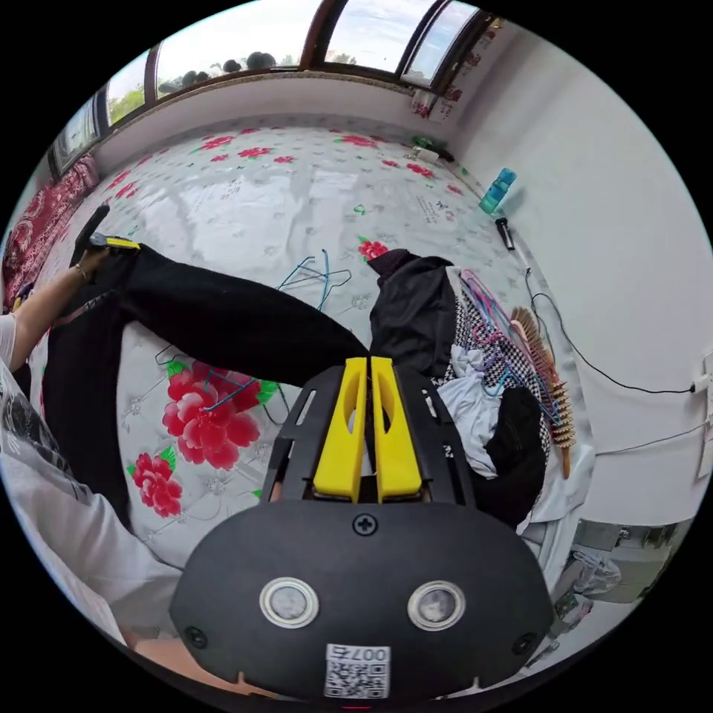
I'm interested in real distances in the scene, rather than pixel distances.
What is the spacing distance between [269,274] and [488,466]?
1.612ft

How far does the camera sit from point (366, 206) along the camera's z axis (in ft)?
1.563

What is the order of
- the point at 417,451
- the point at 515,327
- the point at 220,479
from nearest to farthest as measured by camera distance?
the point at 417,451, the point at 220,479, the point at 515,327

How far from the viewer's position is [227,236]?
37.2 centimetres

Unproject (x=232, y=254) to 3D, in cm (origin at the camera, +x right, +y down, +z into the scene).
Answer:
(-25.4, -23.0, 36.2)

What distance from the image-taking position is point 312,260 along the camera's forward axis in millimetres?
392

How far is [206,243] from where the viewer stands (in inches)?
14.06

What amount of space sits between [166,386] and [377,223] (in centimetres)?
58.4

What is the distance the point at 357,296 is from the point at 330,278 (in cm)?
6.5

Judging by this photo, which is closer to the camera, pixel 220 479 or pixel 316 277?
pixel 220 479

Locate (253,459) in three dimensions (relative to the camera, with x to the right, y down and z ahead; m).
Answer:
(-0.154, 0.147, 0.281)

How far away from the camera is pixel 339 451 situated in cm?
7.0

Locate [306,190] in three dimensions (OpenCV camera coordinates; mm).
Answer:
(-131, -480, 455)

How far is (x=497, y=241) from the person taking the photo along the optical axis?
0.586 metres

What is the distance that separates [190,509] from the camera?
23.2 centimetres

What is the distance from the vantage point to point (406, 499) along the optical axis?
5.9 centimetres

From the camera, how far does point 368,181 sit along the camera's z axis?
0.521 metres

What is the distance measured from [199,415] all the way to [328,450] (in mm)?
322

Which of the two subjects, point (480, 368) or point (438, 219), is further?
point (438, 219)

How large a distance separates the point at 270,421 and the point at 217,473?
12.6 centimetres

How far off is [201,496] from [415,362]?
0.408 metres

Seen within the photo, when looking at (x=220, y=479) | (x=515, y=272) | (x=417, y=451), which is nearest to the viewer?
(x=417, y=451)
